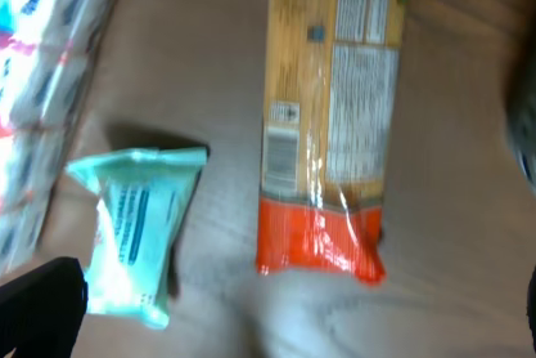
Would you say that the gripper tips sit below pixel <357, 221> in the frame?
Yes.
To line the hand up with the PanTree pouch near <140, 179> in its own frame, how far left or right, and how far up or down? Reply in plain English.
It's 3.5 inches left and 2.8 inches down in the gripper's frame.
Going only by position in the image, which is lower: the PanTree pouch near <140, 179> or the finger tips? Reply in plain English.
In the image, the finger tips appear lower than the PanTree pouch near <140, 179>.
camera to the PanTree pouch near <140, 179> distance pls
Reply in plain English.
The depth is 10.5 inches.
